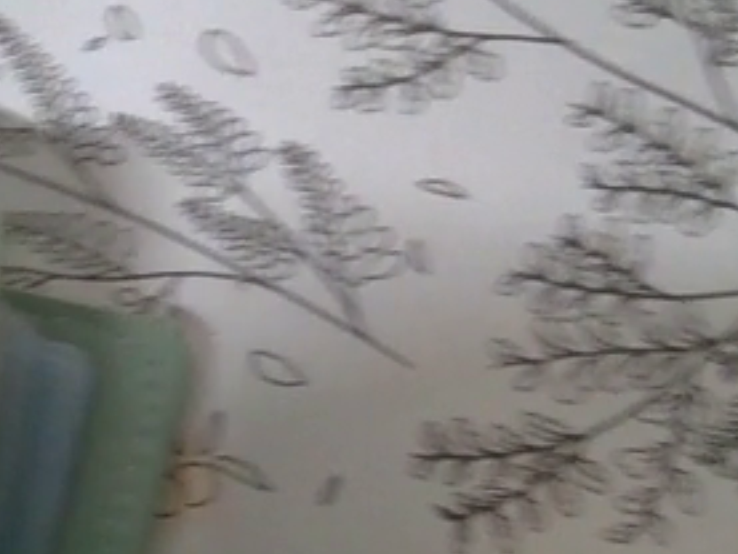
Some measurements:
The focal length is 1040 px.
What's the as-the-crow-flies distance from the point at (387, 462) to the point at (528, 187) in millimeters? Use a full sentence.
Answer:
The point at (387, 462) and the point at (528, 187) are 34 millimetres apart.
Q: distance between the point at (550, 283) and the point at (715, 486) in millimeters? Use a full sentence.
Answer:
Going straight from the point at (550, 283) to the point at (715, 486) covers 27 millimetres.
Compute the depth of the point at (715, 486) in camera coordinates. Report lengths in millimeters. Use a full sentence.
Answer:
Along the camera's viewing axis, the point at (715, 486) is 116 millimetres out.
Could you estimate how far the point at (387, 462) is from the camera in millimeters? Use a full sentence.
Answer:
The z-distance from the camera to the point at (387, 462) is 116 millimetres.
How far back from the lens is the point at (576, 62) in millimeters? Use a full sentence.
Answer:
The camera is separated from the point at (576, 62) by 120 millimetres.
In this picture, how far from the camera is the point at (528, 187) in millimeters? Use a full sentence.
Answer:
The point at (528, 187) has a depth from the camera of 119 millimetres.
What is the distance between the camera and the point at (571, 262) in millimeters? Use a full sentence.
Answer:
The camera is separated from the point at (571, 262) by 118 millimetres.
